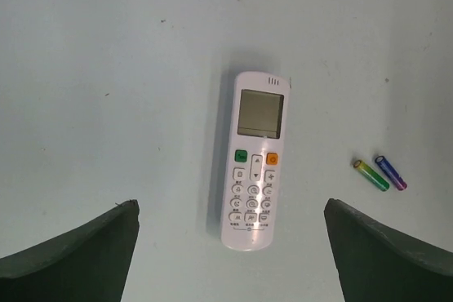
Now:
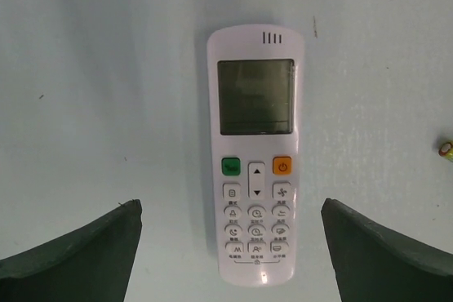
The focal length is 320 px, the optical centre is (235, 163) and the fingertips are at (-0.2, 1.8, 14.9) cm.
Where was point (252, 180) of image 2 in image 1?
[253, 166]
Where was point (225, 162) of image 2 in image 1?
[238, 152]
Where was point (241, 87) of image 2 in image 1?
[252, 107]
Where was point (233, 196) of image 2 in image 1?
[240, 176]
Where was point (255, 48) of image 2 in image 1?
[263, 85]
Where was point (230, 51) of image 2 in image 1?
[249, 84]
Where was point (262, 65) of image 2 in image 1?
[266, 96]
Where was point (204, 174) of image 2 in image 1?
[214, 166]
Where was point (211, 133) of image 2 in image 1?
[231, 133]
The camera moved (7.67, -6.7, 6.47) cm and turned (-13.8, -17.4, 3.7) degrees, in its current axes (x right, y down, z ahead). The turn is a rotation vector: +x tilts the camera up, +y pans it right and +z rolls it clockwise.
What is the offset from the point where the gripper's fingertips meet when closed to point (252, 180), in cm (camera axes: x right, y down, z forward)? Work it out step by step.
In image 1: (253, 166)
Lens distortion: small
Corrected for the turn = (253, 166) rotated by (13.8, 17.4, -3.7) degrees = (355, 80)
Shift in x = 355 − 252 = 103 px
Pixels from centre = 355 − 235 = 120 px
Depth = (focal length × move right − pixels from centre × move ahead) / shift = (320 × 7.67 − 120 × 6.47) / 103 = (2454.4 − 776.4) / 103 = 1678 / 103 = 16.3 cm
Right of the camera = (x − centre x) × depth / focal length = (252 − 235) × 16.3 / 320 = 0.9 cm
Down from the camera = (y − centre y) × depth / focal length = (180 − 163) × 16.3 / 320 = 0.9 cm
From the fingertips = (right, down, depth) − fingertips = (0.9, 0.9, 16.3) − (-0.2, 1.8, 14.9) = (1.1, -0.9, 1.4) cm
Between the fingers? maybe
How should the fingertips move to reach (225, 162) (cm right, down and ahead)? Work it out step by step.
In image 1: (238, 152)
Lens distortion: small
Corrected for the turn = (238, 152) rotated by (13.8, 17.4, -3.7) degrees = (338, 66)
Shift in x = 338 − 225 = 113 px
Pixels from centre = 338 − 235 = 103 px
Depth = (focal length × move right − pixels from centre × move ahead) / shift = (320 × 7.67 − 103 × 6.47) / 113 = (2454.4 − 666.41) / 113 = 1787.99 / 113 = 15.8 cm
Right of the camera = (x − centre x) × depth / focal length = (225 − 235) × 15.8 / 320 = -0.5 cm
Down from the camera = (y − centre y) × depth / focal length = (162 − 163) × 15.8 / 320 = 0.0 cm
From the fingertips = (right, down, depth) − fingertips = (-0.5, 0.0, 15.8) − (-0.2, 1.8, 14.9) = (-0.3, -1.8, 0.9) cm
Between the fingers? no
